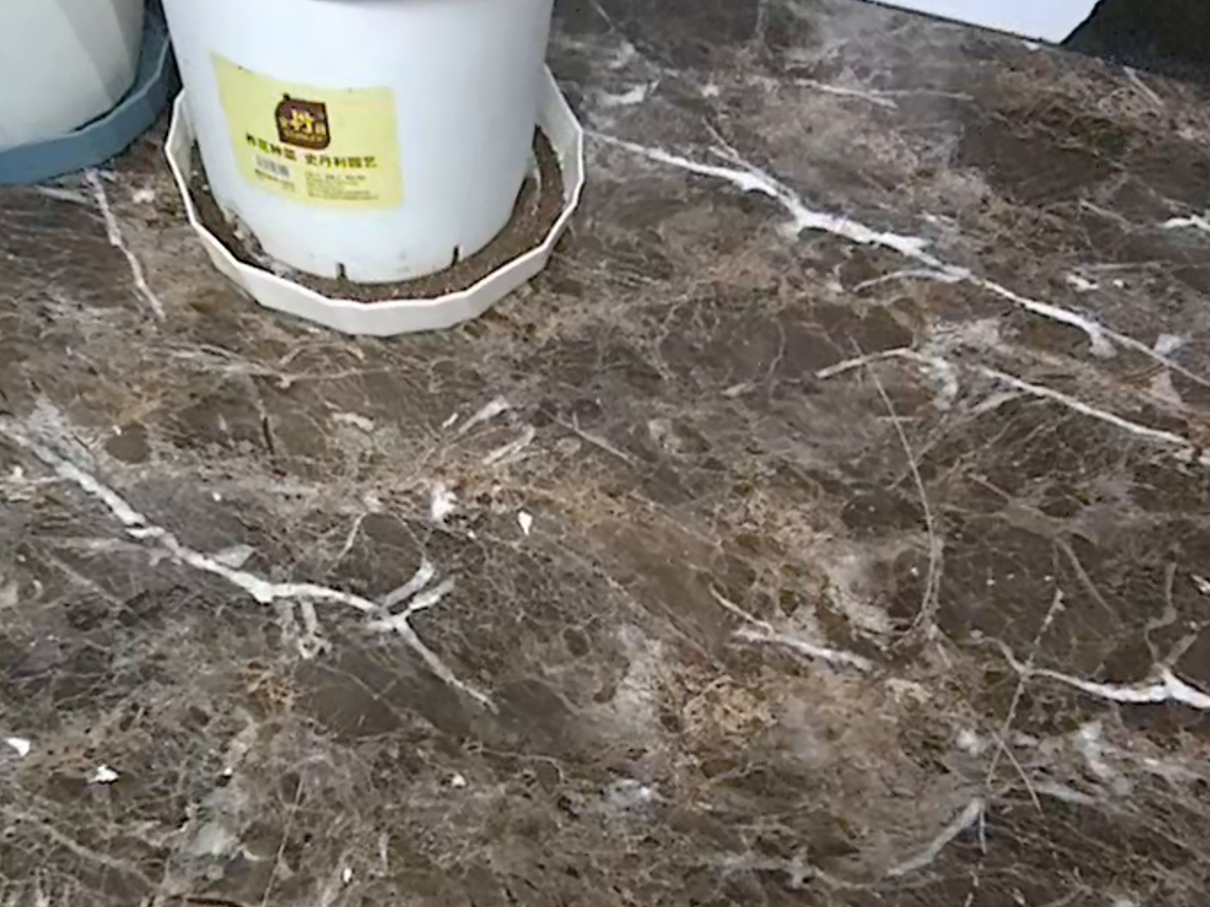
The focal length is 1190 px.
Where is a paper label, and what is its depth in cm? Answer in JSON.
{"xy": [307, 135], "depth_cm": 40.7}
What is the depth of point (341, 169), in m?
0.417
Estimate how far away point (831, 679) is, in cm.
41.2
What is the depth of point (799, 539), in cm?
43.7
